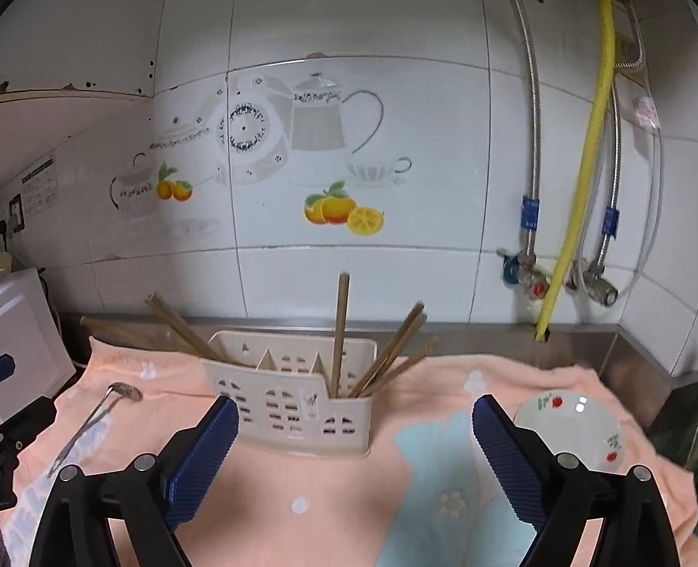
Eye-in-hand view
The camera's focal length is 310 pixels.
Input: What's the range from the camera to pixel (381, 59)? Roughly is fine.
Output: About 12 in.
Input: Give me the depth of pixel (122, 363). Roughly is fine.
Output: About 18 in.
Input: quick q: pixel (359, 419) under 20 in from the cam?
Output: Yes.
Input: Which has the lower depth value, pixel (383, 358) or pixel (483, 194)?
Output: Pixel (383, 358).
Input: what is distance of pixel (561, 305) to the camera
Roughly is fine.
Output: About 16 in.
Input: Estimate depth: pixel (465, 221). Roughly is fine.
Output: About 15 in.
Input: From pixel (383, 358), how far is pixel (561, 305)? Roughly is fine.
Output: About 13 in.
